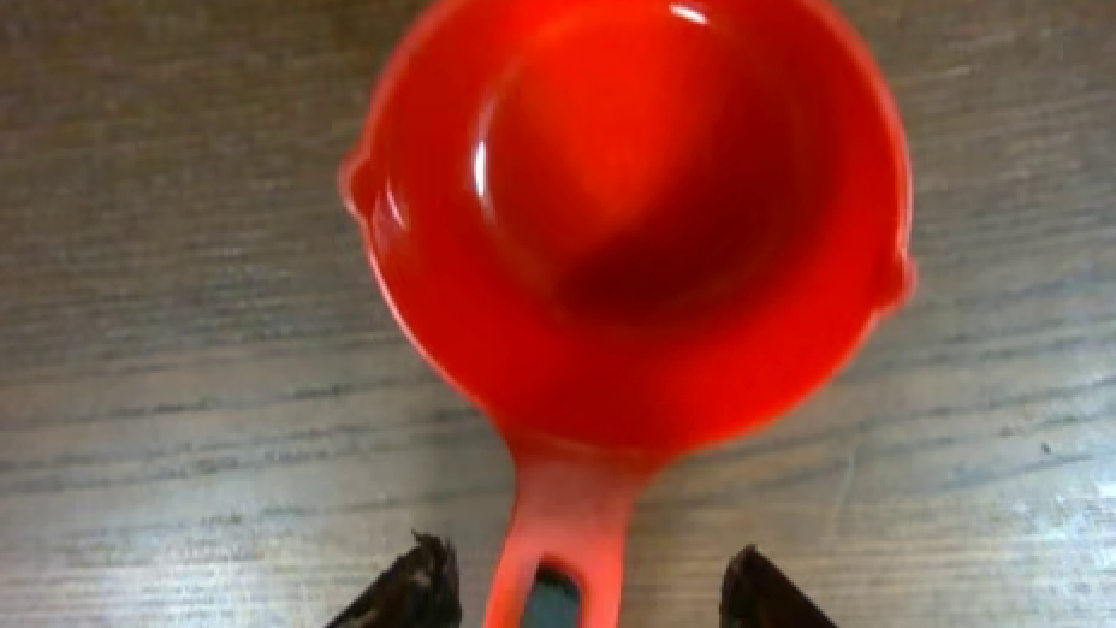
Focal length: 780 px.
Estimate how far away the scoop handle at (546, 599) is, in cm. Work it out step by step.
Real size: about 2.0 cm
Endpoints: (491, 592), (620, 610)
Size in pixels = sqrt((620 - 491)^2 + (610 - 592)^2) = 130 px
Distance = focal length * real size / size in pixels = 780 * 2.0 / 130 = 12.0 cm
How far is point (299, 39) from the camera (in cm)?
10.8
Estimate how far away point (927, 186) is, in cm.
10.9
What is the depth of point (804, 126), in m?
0.10
